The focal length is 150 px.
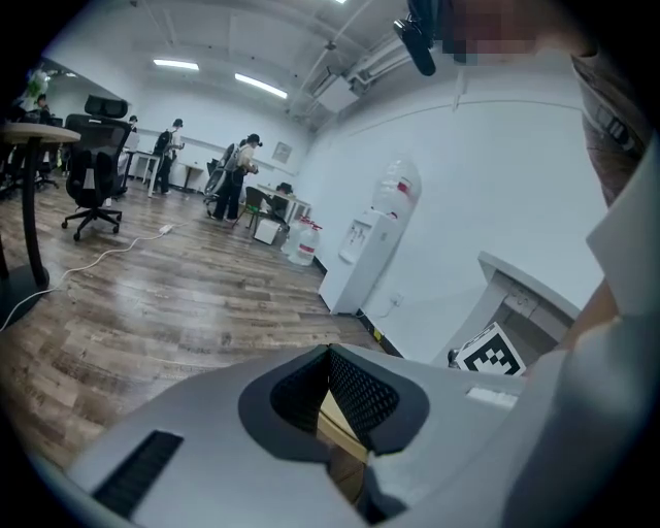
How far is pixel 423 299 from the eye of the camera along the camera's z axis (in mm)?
939

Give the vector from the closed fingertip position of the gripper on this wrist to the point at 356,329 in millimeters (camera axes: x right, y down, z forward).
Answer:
(212, 452, 1073)

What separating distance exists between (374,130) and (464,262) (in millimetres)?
2065

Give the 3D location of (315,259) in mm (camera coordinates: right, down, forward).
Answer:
(-200, -97, 2310)

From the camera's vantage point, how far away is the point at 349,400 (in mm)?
72

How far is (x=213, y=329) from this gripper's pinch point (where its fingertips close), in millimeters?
835

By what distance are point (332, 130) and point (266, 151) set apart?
202.4cm

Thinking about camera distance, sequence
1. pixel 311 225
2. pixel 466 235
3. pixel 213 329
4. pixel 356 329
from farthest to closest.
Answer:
1. pixel 311 225
2. pixel 356 329
3. pixel 466 235
4. pixel 213 329

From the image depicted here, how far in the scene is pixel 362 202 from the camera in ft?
5.469

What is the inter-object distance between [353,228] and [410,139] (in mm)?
1134

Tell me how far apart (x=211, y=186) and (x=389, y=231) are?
2.669m

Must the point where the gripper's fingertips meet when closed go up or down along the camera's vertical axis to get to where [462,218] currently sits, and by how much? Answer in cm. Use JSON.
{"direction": "up", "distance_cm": 35.6}

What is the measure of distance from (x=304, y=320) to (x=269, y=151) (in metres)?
4.866

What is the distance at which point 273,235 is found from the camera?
6.956 feet

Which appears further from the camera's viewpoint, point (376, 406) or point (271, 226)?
point (271, 226)

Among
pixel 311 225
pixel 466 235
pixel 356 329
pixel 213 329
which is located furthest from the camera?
pixel 311 225

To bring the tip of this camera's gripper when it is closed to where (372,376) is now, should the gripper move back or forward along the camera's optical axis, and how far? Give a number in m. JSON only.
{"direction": "back", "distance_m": 0.044}

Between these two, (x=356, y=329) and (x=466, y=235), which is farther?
(x=356, y=329)

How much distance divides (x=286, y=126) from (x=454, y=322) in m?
5.603

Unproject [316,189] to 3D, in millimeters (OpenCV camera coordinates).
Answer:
(-246, -1518, 2911)

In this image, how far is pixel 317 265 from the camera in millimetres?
2209

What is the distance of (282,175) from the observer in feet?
14.108

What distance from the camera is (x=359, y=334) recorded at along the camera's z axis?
1135 millimetres

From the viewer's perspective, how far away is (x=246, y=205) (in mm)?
2078

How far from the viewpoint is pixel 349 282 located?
117.4cm

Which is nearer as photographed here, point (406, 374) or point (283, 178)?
point (406, 374)

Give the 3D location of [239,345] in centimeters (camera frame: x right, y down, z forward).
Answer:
(-42.6, 38.6, 64.8)
